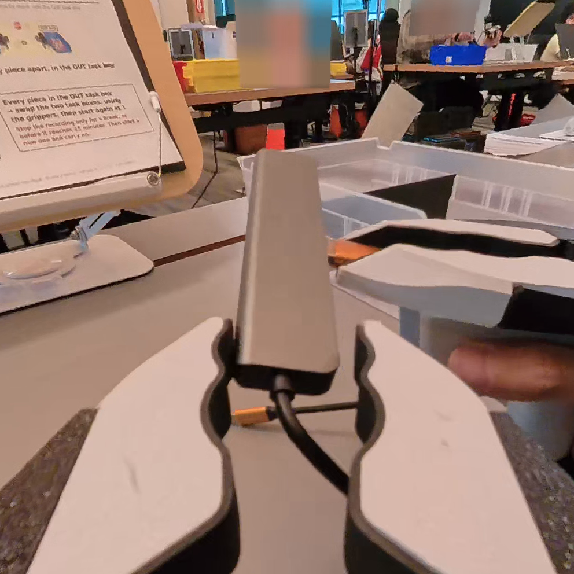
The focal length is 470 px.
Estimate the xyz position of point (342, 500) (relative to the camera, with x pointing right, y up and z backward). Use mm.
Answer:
(30, -116, -233)

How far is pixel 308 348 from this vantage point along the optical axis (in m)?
0.13

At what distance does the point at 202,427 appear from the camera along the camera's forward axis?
0.278 ft

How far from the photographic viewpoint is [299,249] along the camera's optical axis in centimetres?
16.4

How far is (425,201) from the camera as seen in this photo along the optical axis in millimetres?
546

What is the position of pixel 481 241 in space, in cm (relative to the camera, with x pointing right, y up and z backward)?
(7.5, 1.5, -18.4)

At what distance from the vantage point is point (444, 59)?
332.0 cm

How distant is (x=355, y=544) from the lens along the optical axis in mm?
66

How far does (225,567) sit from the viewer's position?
0.227ft

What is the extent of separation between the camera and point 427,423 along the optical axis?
85 mm

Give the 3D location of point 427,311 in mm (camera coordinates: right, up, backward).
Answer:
(47, -10, -154)

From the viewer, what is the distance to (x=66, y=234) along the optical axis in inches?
65.73
